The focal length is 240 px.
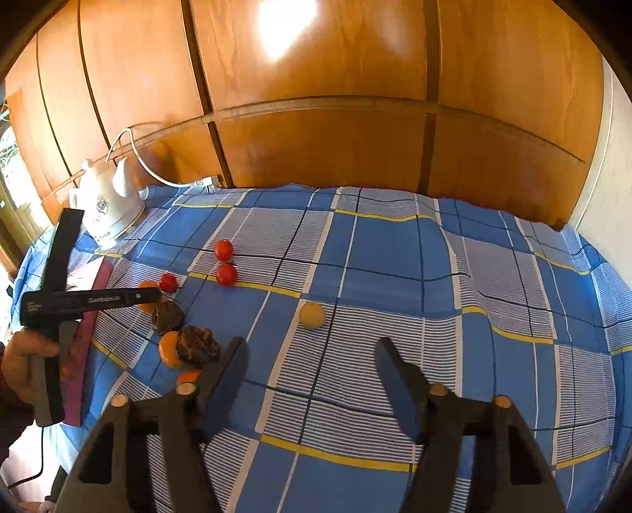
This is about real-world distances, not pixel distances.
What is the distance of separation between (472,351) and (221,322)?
26.2 centimetres

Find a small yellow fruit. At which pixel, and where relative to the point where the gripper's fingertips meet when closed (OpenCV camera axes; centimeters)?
(312,314), offset (0.0, 0.1, 10.6)

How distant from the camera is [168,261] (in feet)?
1.091

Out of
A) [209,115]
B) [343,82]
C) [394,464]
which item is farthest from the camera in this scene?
[209,115]

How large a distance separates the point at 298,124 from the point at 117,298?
368mm

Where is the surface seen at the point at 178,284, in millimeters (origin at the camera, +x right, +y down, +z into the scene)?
(-182, 12, 299)

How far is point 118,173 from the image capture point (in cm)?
33.6

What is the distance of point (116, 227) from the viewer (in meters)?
0.380

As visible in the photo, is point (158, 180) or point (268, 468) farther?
point (158, 180)

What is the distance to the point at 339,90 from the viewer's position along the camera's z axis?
29.3cm

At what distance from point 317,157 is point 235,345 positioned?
1.257 feet

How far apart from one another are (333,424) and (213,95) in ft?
1.700

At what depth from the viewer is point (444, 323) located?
8.69 inches

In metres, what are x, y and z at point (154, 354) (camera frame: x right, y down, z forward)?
(-0.183, 0.092, 0.231)

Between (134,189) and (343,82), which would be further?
(134,189)

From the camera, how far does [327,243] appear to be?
31.9cm

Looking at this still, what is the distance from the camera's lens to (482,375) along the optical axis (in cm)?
16.4

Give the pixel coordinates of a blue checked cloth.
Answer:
[394, 252]

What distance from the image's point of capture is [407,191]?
400 millimetres
